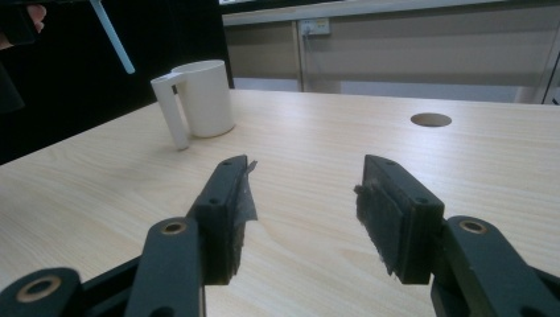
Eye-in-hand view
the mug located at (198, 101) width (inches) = 3.9
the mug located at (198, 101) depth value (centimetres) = 39.5
